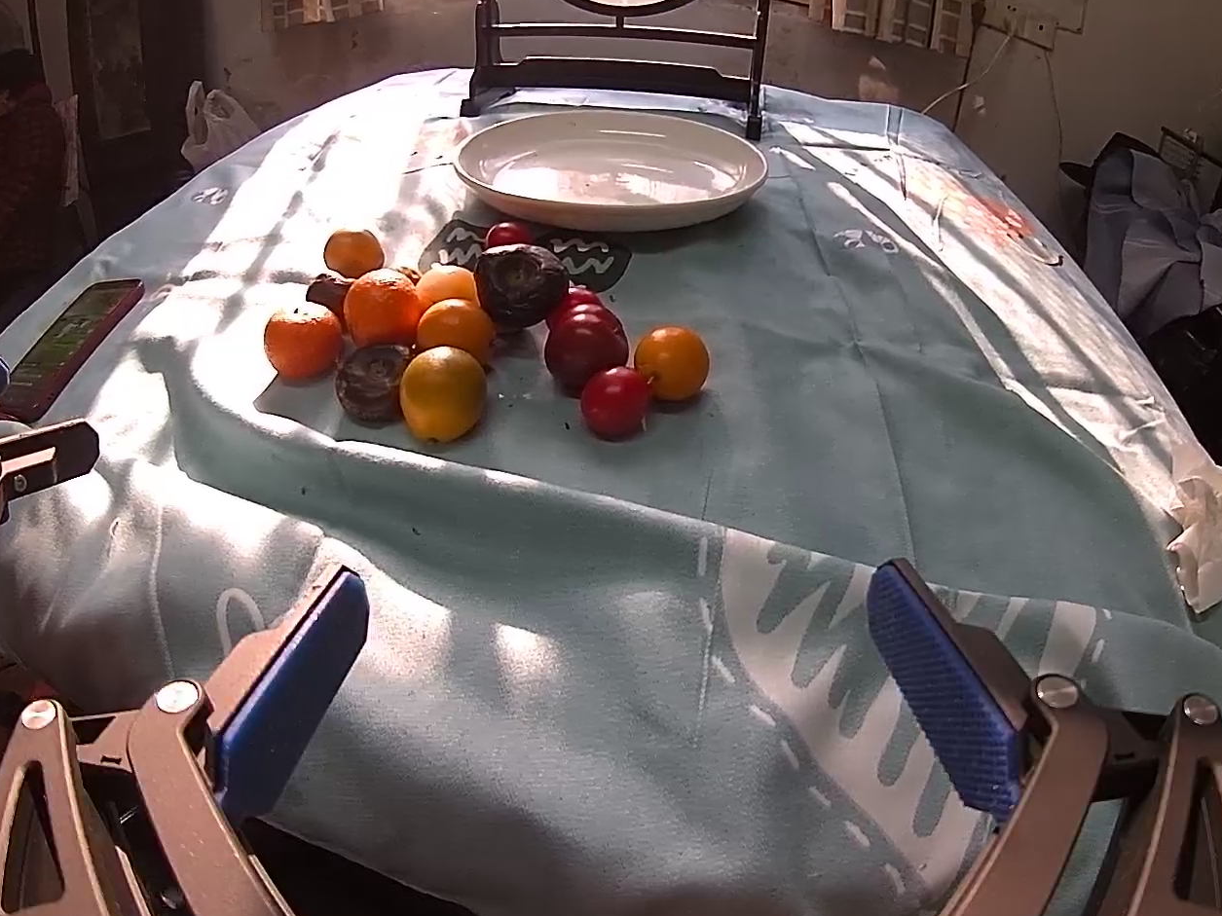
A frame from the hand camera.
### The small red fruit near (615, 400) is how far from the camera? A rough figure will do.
26cm

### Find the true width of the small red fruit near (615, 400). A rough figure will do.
3cm

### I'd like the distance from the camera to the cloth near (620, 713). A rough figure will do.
16cm

